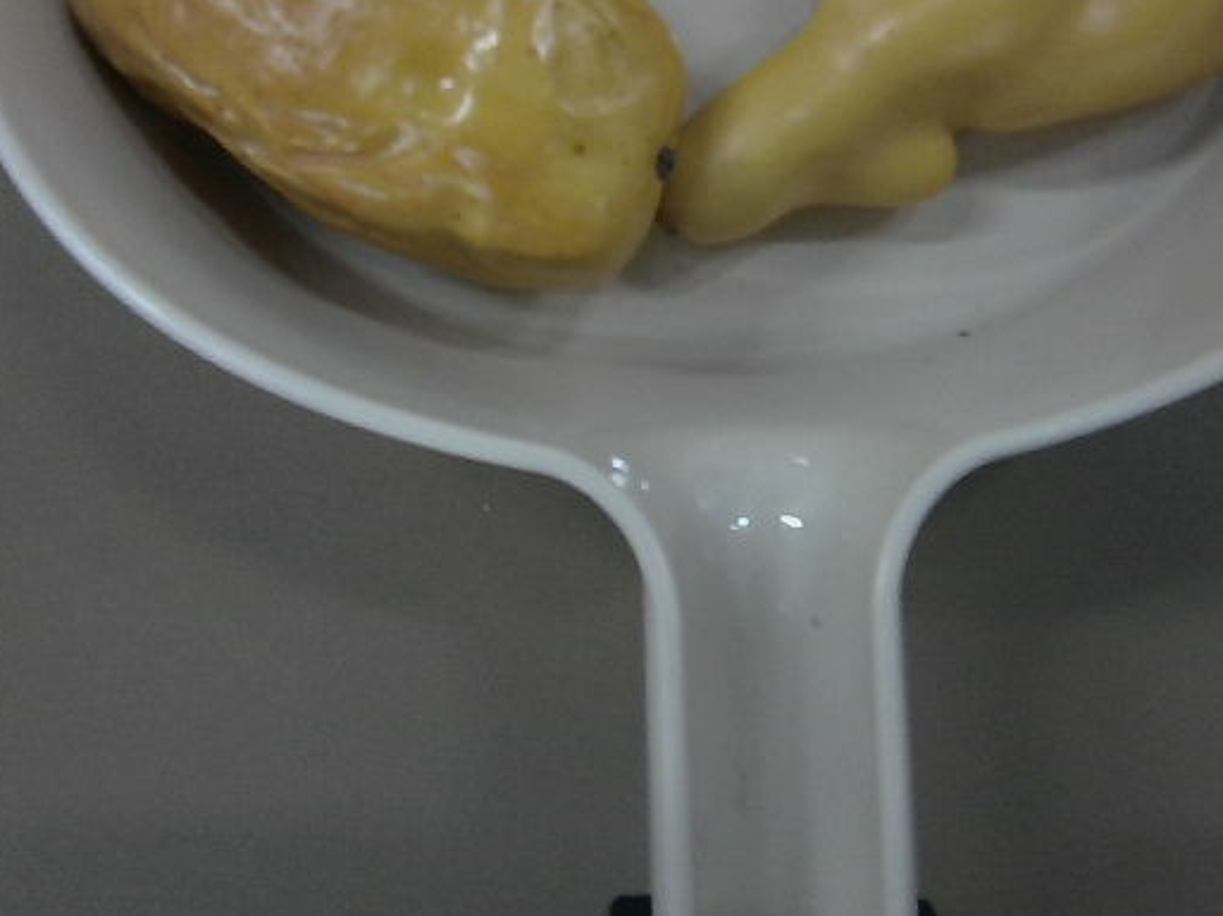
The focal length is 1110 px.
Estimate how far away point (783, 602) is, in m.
0.146
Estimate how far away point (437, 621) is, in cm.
19.9
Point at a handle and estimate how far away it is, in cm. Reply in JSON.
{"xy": [771, 547], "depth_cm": 14.8}
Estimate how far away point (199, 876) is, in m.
0.199
